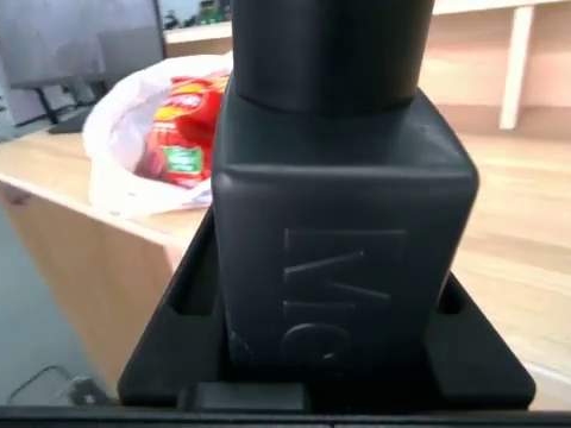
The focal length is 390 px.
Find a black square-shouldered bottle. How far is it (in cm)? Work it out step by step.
Position in the image: (344, 180)
Edge pixels: (213, 190), (476, 190)
Apparent span = 476 − 213 = 263 px
Physical span ≈ 3.5 cm
Distance = focal length × physical span ÷ apparent span = 390 × 3.5 ÷ 263 = 5.2 cm
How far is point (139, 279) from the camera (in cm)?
129.1
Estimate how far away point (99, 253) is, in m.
1.20
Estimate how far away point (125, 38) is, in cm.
89.1
